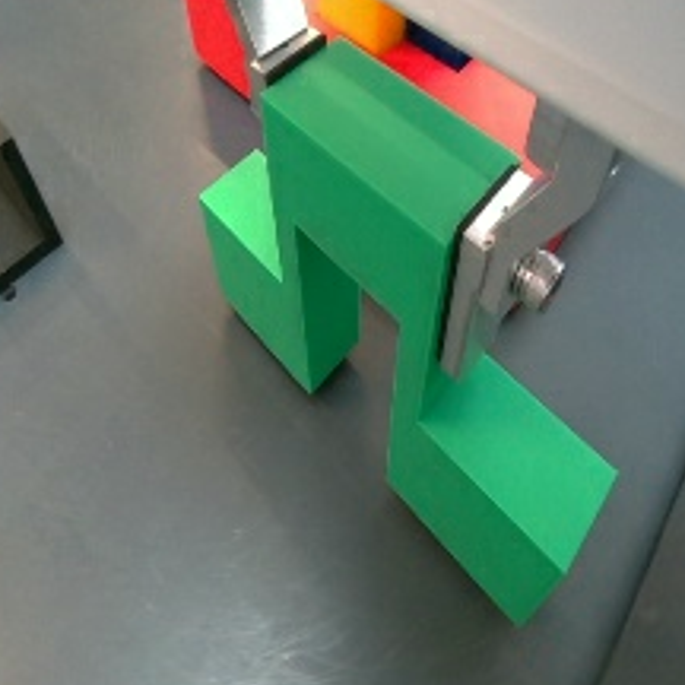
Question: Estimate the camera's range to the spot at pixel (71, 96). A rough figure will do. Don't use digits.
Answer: Thirty centimetres

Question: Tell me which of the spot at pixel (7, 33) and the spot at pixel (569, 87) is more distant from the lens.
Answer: The spot at pixel (7, 33)

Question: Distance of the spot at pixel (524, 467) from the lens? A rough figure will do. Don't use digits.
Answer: Fifteen centimetres

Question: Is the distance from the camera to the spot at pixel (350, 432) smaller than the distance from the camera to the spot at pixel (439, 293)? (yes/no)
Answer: No

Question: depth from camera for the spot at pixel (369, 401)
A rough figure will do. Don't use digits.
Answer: Twenty-one centimetres

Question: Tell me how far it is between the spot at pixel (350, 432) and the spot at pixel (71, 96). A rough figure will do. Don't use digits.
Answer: Twenty-four centimetres

